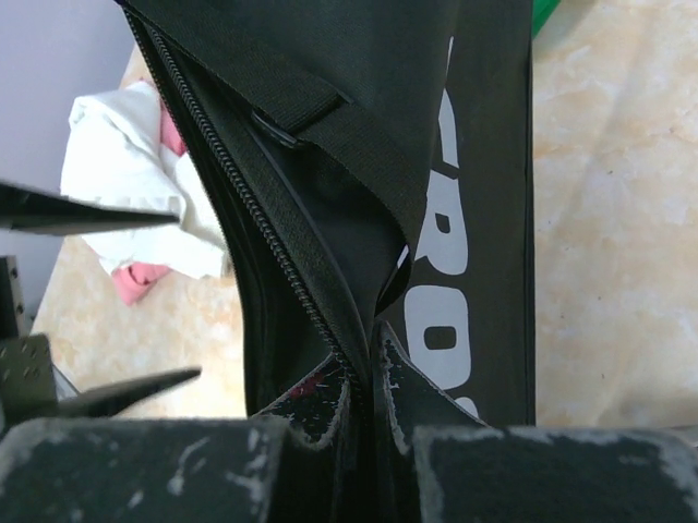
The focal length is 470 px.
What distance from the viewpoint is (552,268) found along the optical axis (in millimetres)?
339

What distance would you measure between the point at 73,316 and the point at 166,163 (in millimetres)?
279

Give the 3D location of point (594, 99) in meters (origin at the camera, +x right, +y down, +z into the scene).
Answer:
(0.184, -0.121, 0.338)

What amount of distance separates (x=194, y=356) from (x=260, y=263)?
0.44 metres

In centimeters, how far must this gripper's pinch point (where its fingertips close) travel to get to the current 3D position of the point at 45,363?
21.4

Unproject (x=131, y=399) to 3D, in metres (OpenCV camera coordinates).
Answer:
(-0.113, 0.072, 0.253)

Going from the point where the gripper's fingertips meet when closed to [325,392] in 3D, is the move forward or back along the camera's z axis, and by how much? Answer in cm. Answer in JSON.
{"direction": "back", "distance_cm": 6.0}

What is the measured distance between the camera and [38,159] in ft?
2.24

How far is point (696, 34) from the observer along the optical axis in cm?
30.7

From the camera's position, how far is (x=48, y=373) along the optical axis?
0.27 m

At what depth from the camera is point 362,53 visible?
0.13 metres

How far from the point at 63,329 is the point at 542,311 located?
63.1 centimetres

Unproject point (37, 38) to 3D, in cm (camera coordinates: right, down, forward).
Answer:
(-39.3, -28.2, 62.3)

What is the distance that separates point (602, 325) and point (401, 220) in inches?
10.16

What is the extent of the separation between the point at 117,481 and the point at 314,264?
0.242 feet

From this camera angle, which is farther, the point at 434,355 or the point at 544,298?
the point at 544,298

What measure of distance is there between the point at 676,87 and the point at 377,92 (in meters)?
0.29

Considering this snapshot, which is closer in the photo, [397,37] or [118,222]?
[397,37]

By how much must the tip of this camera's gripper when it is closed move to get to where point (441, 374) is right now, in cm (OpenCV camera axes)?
(2.9, 2.3, 3.5)

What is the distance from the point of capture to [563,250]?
33.7 cm

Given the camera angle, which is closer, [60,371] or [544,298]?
[544,298]

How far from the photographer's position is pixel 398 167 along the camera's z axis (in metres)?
0.13

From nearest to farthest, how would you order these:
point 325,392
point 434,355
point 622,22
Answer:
point 325,392
point 434,355
point 622,22

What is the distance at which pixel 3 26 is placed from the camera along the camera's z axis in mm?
596

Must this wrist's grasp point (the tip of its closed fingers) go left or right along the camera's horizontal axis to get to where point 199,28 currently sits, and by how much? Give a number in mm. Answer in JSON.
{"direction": "left", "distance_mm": 41}

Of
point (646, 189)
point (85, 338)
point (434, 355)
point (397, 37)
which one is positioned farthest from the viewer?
point (85, 338)

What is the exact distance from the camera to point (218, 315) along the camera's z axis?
516 millimetres
